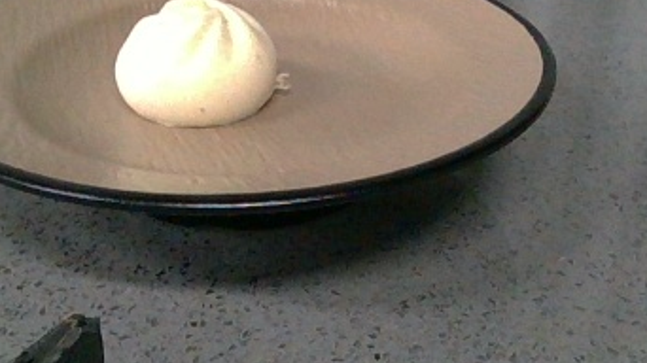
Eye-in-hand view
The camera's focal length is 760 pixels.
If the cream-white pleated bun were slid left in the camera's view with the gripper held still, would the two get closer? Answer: no
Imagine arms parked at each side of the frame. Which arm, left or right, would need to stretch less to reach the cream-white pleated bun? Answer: left
